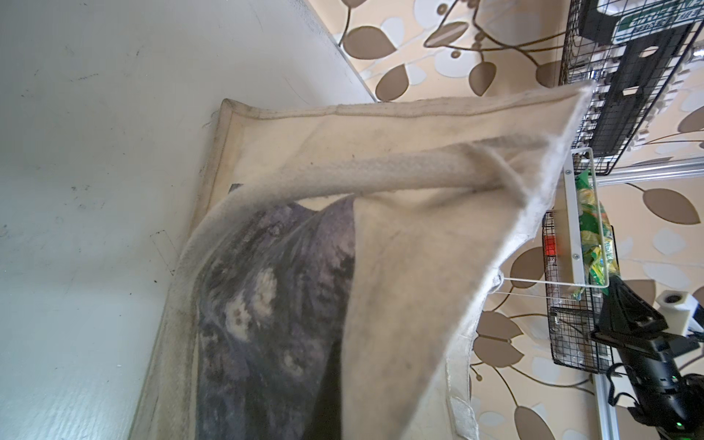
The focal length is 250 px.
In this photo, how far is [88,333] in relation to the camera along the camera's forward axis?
0.186 m

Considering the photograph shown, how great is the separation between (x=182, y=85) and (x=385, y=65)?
1.316 feet

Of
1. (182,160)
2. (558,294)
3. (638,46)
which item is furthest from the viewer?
(558,294)

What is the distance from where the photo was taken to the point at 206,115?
0.861 feet

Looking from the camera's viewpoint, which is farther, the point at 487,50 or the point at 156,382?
the point at 487,50

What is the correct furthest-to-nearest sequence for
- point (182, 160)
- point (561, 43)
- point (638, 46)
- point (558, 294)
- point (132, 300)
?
1. point (558, 294)
2. point (561, 43)
3. point (638, 46)
4. point (182, 160)
5. point (132, 300)

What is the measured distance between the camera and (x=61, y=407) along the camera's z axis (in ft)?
0.570

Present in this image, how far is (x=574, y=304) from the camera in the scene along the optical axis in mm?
625

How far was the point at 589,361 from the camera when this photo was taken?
598 millimetres

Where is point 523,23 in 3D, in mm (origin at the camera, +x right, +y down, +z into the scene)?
(283, -304, 403)

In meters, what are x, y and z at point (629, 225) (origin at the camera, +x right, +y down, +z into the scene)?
(0.762, 0.014, 0.670)

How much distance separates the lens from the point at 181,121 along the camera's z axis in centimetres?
24.4

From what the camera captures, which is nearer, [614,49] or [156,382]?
[156,382]

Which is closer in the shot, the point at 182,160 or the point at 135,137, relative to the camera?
the point at 135,137

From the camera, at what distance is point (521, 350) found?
2.360 feet

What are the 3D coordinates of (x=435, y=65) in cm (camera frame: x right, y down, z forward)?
(17.0, -29.4, 49.6)

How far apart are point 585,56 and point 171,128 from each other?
45.6cm

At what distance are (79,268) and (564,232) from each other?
1.982ft

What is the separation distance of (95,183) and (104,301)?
0.087 metres

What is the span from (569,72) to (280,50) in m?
0.378

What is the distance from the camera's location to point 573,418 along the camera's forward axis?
2.031 feet

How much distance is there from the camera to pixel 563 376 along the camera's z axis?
2.133ft

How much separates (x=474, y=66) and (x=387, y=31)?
18.6cm
